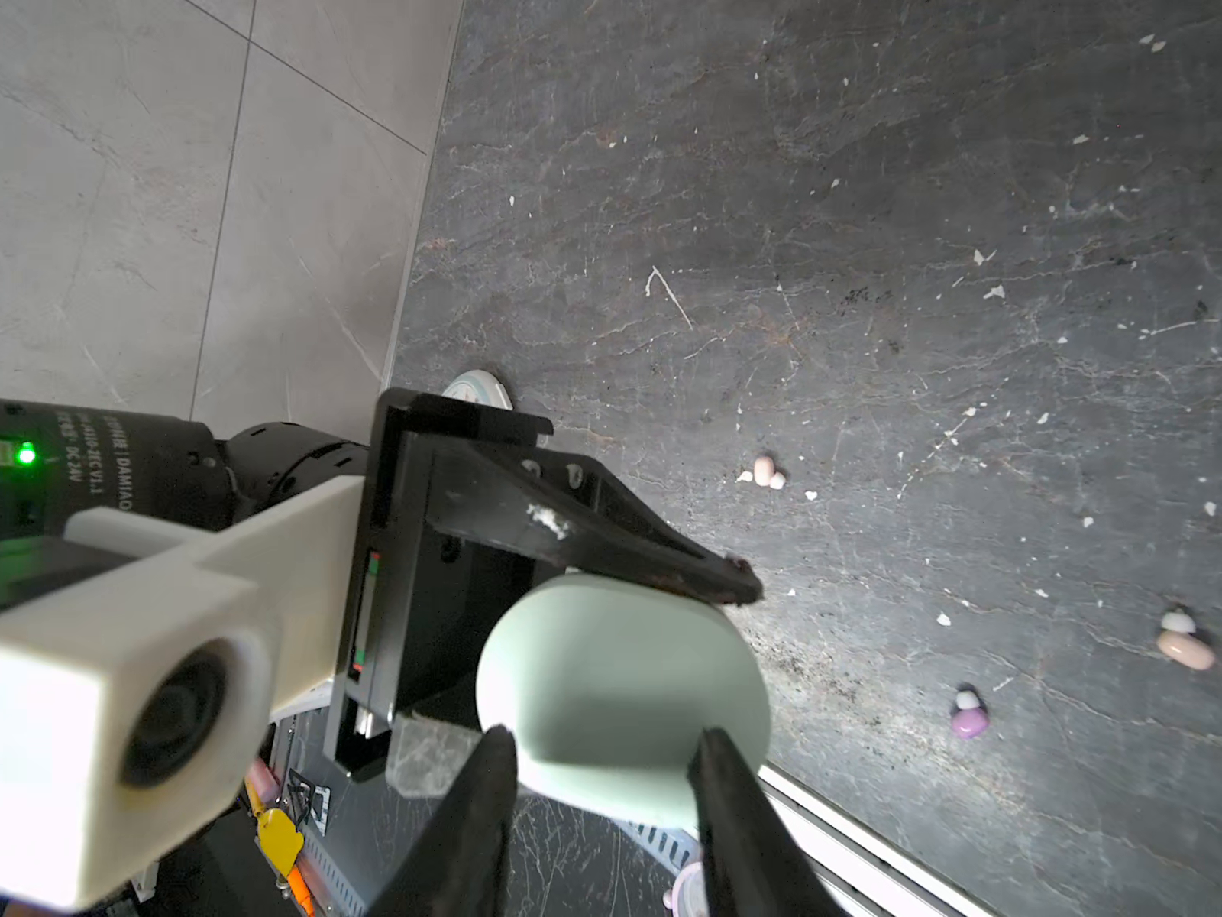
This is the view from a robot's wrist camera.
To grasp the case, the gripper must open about 2.4 in.
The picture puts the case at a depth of 3.9 in.
